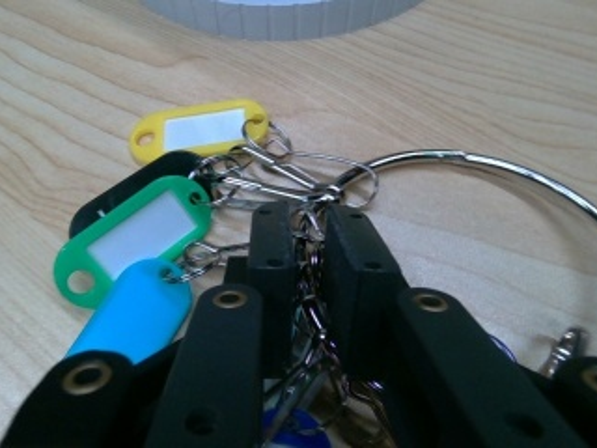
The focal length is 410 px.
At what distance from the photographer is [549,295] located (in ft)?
0.381

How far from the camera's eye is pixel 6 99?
0.146 meters

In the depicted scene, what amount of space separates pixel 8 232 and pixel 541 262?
161 millimetres

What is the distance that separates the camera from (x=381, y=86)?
149 mm

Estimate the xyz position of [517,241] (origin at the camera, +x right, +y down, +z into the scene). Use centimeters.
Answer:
(6.4, 0.5, 12.3)

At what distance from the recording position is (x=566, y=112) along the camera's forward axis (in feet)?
0.473

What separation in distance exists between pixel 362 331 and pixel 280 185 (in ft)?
0.213

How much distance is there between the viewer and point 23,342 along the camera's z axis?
107mm

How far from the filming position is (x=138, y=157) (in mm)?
133

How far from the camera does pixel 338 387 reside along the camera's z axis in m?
0.087

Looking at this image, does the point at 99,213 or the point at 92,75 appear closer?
the point at 99,213

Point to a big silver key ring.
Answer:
(534, 187)

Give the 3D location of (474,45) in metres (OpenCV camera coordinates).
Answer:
(0.067, -0.068, 0.158)

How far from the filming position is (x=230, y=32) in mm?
158

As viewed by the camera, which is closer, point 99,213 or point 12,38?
point 99,213

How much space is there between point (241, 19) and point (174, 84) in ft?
0.118

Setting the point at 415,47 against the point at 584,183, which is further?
the point at 415,47

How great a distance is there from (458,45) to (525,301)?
10.0 cm
